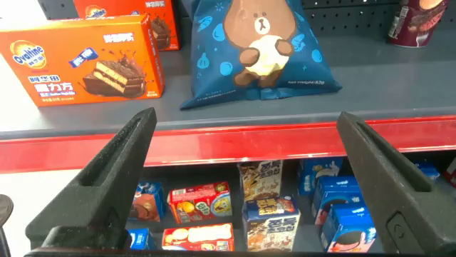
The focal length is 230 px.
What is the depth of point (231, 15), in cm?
25.5
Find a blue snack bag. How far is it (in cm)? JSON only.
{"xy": [258, 61], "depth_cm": 25.7}
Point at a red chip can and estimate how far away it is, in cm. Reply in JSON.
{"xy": [418, 16], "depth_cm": 39.4}
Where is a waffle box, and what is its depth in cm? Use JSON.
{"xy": [81, 61], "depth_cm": 27.5}
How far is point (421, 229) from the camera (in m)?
0.07
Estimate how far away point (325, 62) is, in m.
0.28
